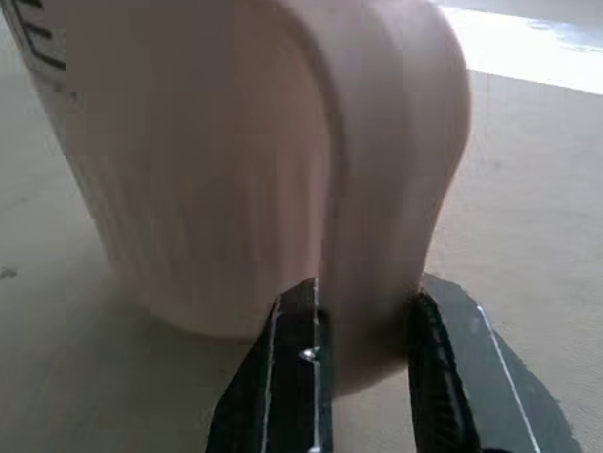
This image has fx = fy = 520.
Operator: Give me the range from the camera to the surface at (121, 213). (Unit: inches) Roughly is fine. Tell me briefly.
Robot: The surface at (121, 213) sits 4 in from the camera.
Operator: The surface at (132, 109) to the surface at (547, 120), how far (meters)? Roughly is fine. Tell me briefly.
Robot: The estimated distance from the surface at (547, 120) to the surface at (132, 109) is 0.15 m.
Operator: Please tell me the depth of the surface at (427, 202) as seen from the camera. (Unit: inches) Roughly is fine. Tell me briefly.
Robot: The camera sees the surface at (427, 202) at a depth of 3 in.
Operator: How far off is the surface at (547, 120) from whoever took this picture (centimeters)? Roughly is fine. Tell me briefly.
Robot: The surface at (547, 120) sits 19 cm from the camera.
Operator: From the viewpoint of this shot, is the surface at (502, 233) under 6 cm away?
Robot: no
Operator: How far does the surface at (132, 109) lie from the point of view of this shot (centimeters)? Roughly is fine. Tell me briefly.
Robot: The surface at (132, 109) has a depth from the camera of 8 cm.
